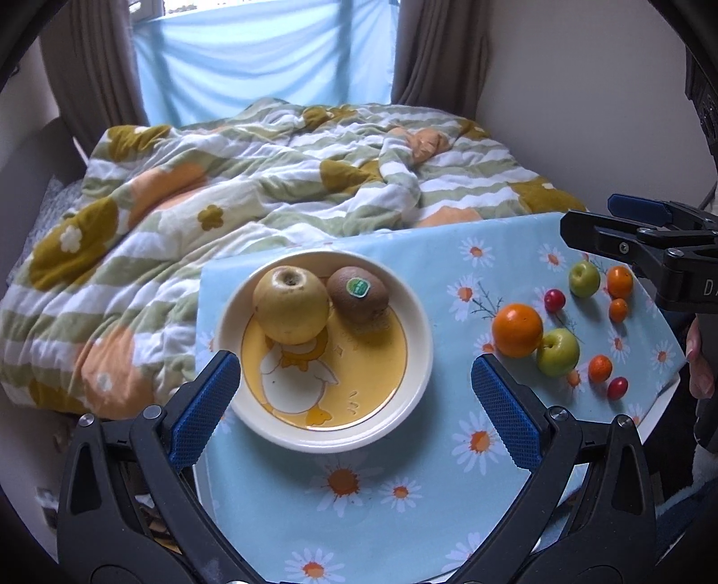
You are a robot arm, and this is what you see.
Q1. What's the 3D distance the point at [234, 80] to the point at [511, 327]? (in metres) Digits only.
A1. 1.479

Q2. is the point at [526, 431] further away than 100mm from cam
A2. No.

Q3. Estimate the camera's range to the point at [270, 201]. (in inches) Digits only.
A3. 25.6

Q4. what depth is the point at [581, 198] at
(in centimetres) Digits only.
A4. 75.5

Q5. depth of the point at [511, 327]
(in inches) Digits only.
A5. 9.5

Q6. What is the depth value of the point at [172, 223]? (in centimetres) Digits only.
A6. 55.1

